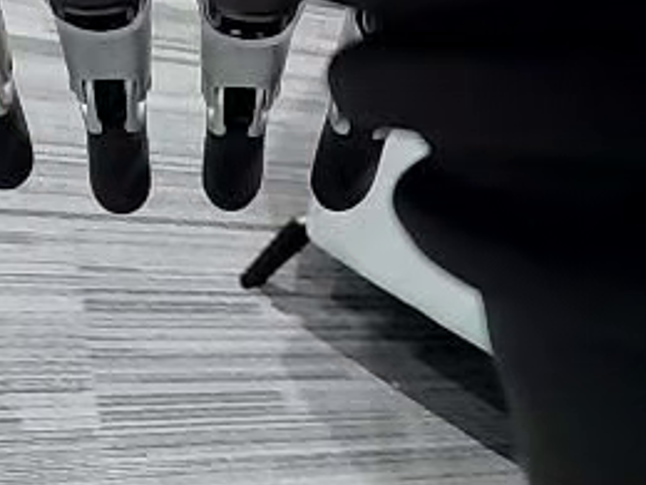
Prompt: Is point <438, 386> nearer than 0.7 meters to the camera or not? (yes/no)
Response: no

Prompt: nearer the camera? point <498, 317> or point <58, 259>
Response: point <498, 317>

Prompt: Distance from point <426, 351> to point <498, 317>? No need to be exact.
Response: approx. 0.83 meters

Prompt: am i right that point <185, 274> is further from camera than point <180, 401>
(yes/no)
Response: yes

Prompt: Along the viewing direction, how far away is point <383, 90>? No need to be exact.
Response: approx. 0.07 meters

